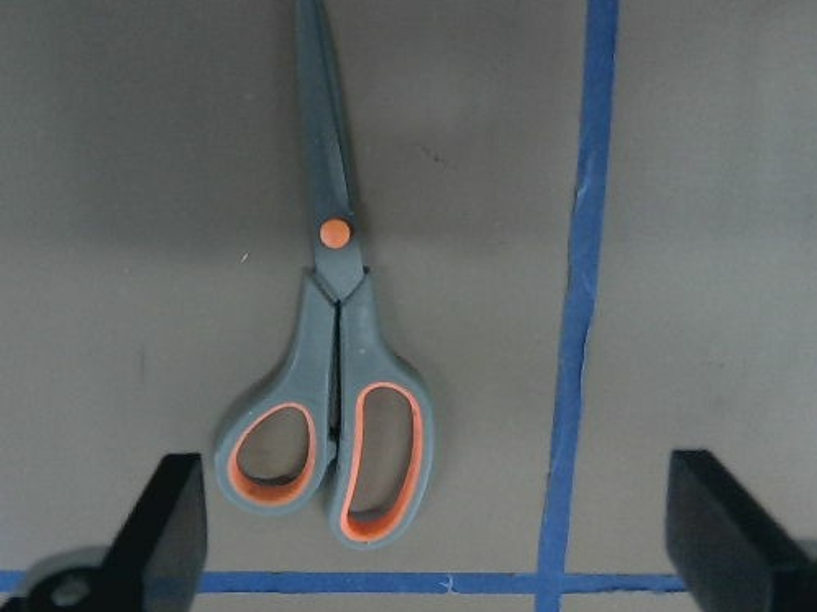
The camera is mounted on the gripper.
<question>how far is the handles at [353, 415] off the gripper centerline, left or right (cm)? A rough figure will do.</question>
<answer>2 cm to the left, roughly.</answer>
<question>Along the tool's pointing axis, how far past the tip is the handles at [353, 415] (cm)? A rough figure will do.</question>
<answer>The handles at [353, 415] is 10 cm ahead.</answer>
